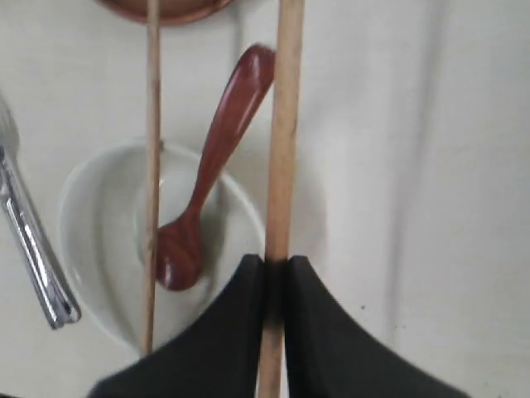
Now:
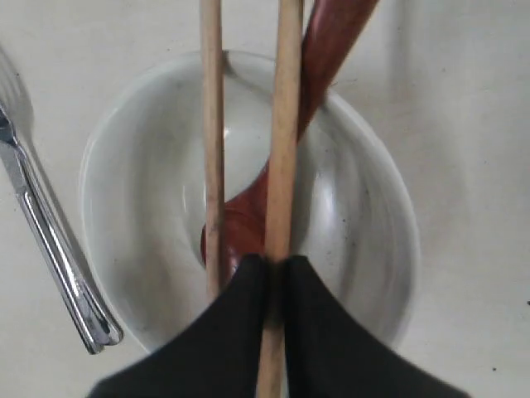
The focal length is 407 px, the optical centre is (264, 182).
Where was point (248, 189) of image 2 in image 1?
[178, 219]
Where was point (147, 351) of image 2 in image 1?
[100, 326]
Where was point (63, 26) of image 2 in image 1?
[50, 78]
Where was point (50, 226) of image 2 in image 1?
[27, 226]
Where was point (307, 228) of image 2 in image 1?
[221, 245]
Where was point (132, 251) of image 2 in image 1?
[94, 255]
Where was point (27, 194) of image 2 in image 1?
[10, 201]
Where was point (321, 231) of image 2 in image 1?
[233, 250]
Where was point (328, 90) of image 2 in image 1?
[221, 173]
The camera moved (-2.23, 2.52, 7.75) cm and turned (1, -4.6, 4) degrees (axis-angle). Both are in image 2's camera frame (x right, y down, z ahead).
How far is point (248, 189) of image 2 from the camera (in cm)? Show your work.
Same point in image 1: (178, 219)
Lens distortion: small
Without the rotation = (178, 219) rotated by (-1, 4.6, -4) degrees = (214, 230)
Parallax in y = 230 - 189 = 41 px
Pixels from centre = 230 - 182 = 48 px
Depth = (focal length × move down - pixels from centre × move ahead) / parallax = (407 × 2.52 - 48 × 7.75) / 41 = (1025.64 - 372) / 41 = 653.64 / 41 = 15.9 cm
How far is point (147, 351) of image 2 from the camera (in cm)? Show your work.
Same point in image 1: (100, 326)
Lens distortion: small
Without the rotation = (100, 326) rotated by (-1, 4.6, -4) degrees = (146, 340)
Parallax in y = 340 - 351 = -11 px
Pixels from centre = 340 - 182 = 158 px
Depth = (focal length × move down - pixels from centre × move ahead) / parallax = (407 × 2.52 - 158 × 7.75) / (-11) = (1025.64 - 1224.5) / (-11) = -198.86 / (-11) = 18.1 cm
